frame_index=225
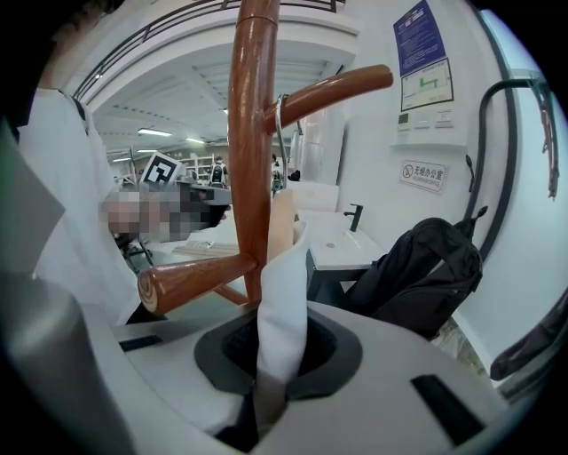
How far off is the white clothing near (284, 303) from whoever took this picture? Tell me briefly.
Approximately 7.5 cm.
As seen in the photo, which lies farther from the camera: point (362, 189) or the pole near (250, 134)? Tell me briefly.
point (362, 189)
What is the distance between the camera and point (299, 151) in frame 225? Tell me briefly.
About 123.7 cm from the camera.
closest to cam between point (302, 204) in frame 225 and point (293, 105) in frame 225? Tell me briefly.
I'd say point (293, 105) in frame 225.
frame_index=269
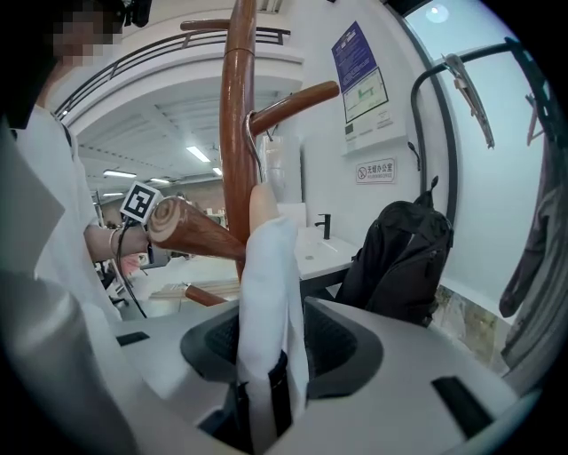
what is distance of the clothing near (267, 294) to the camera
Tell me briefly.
Roughly 7.7 cm from the viewpoint.
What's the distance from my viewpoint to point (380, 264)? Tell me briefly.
I'd estimate 39.7 cm.
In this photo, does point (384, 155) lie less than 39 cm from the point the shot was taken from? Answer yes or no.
No.
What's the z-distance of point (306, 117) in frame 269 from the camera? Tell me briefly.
Maybe 105.9 cm.
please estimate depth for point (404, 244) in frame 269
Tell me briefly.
About 34.7 cm from the camera.
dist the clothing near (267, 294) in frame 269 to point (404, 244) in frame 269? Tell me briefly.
~48.0 cm
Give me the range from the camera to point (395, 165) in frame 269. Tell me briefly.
The depth is 44.8 cm.
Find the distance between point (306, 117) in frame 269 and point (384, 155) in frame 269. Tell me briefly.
My estimate is 97.1 cm.
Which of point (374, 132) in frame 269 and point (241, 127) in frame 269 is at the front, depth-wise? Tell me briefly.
Point (241, 127) in frame 269, it seems.
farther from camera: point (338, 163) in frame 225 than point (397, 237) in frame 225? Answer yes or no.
Yes.
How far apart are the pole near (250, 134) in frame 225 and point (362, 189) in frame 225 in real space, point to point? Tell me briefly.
I'd say 97.4 cm.
